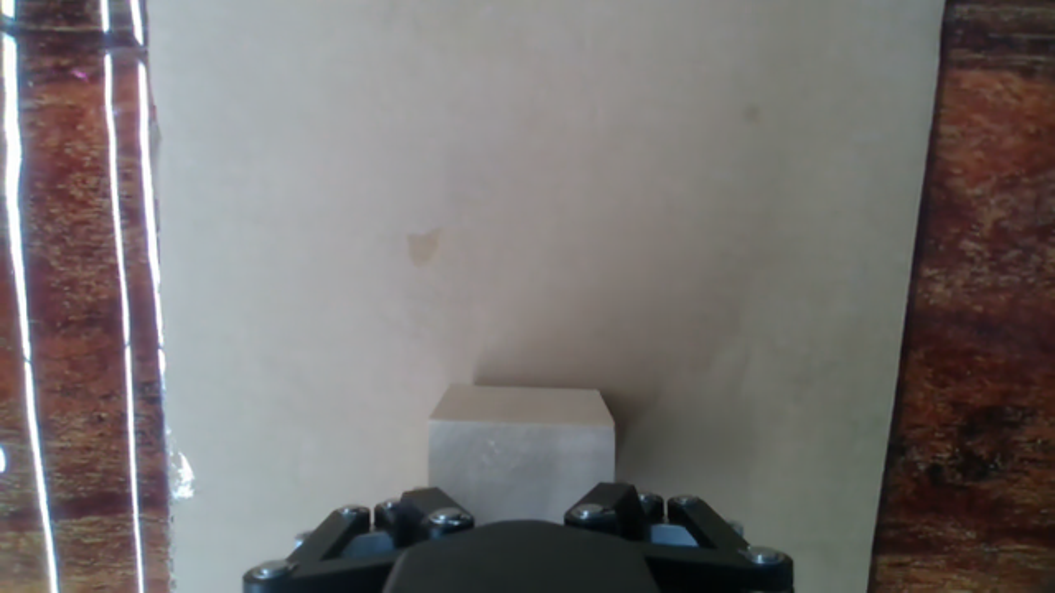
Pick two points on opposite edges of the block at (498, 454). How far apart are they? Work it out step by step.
Actual span ≈ 4.7 cm
Endpoints: (429, 454), (614, 454)
Apparent span = 614 - 429 = 185 px
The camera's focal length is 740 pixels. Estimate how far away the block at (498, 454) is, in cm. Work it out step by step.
Depth = focal length · actual span / apparent span = 740 · 4.7 / 185 = 18.8 cm
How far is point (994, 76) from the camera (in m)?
0.27
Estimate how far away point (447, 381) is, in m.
0.30
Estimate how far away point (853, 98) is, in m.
0.27
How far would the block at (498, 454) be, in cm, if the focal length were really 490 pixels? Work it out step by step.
Depth = focal length · actual span / apparent span = 490 · 4.7 / 185 = 12.4 cm
